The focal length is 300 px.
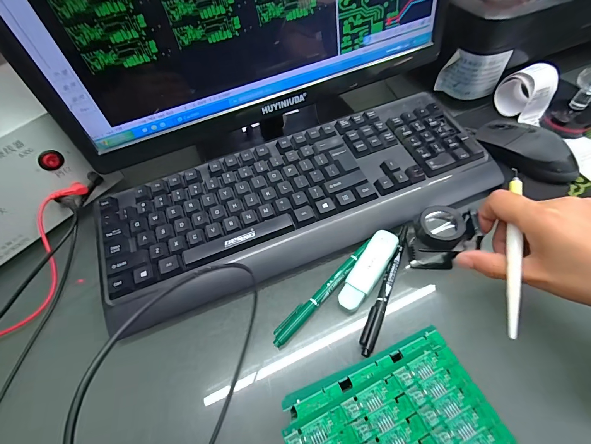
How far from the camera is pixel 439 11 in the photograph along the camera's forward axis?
35.7 cm

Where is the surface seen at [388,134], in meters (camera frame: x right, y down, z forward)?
(0.112, -0.105, 0.362)

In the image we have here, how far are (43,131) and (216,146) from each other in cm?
19.0

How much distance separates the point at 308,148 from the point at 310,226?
102 mm

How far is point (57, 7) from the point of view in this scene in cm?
23.5

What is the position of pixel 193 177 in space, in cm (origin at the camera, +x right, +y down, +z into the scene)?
(-11.6, -5.0, 34.0)

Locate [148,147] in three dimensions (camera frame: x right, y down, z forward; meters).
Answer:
(-0.182, -0.093, 0.371)

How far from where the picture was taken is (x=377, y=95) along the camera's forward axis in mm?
462

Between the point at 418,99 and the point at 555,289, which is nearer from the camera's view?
the point at 555,289

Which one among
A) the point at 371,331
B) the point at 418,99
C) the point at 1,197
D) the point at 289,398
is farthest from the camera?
the point at 418,99

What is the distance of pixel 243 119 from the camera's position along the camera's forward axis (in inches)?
16.88

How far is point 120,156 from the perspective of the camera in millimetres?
344

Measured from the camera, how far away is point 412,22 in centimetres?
35.9

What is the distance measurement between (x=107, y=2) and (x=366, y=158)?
27.8 cm

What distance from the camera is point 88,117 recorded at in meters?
0.291

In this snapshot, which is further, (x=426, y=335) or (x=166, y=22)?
(x=166, y=22)

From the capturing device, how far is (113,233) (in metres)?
0.308

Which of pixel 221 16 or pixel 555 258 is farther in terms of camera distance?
pixel 221 16

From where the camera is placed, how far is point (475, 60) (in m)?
0.385

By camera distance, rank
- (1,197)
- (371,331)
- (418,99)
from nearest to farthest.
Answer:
(371,331) → (1,197) → (418,99)

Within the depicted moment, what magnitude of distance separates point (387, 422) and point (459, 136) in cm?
31.5

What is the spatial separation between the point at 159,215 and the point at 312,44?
0.439m

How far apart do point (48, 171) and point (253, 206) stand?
0.224 meters
